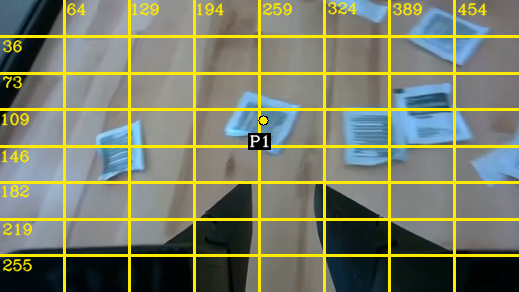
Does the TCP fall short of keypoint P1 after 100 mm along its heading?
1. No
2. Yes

2. Yes

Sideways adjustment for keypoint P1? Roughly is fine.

left 9 mm

